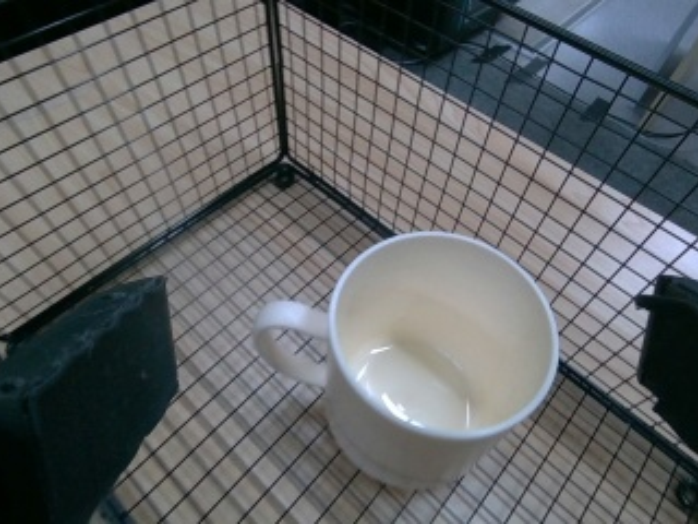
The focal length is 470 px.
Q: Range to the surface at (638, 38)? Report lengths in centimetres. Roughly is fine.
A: Close to 133 centimetres.
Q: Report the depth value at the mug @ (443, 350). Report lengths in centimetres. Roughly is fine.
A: Roughly 25 centimetres from the viewpoint.
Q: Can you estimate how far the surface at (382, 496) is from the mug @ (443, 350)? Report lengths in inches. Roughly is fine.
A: I get 3 inches.
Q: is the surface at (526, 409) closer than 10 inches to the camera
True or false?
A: True
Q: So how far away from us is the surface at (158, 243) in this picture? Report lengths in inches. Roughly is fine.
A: Around 12 inches.
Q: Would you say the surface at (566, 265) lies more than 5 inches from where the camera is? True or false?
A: True
